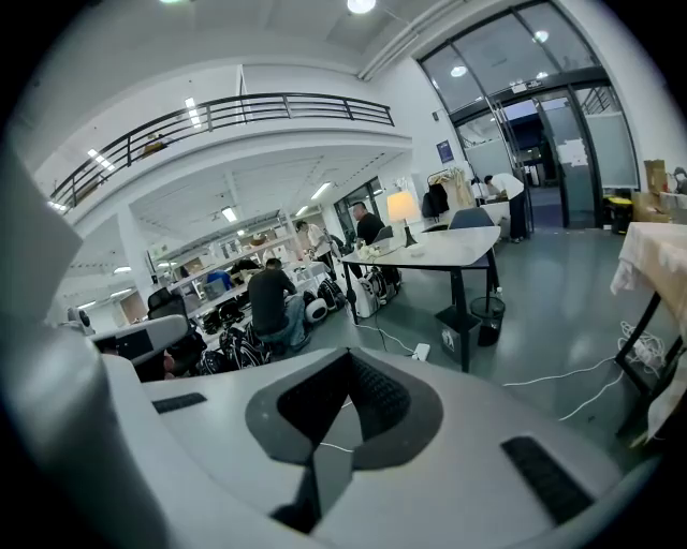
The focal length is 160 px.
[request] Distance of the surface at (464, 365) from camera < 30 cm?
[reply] no
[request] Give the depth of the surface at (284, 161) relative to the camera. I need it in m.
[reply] about 2.725 m
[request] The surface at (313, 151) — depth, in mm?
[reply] about 2304 mm
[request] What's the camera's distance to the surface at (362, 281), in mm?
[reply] about 1785 mm
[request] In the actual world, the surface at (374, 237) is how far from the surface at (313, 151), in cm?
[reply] about 177.4 cm
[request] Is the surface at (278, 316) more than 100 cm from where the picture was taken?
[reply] yes
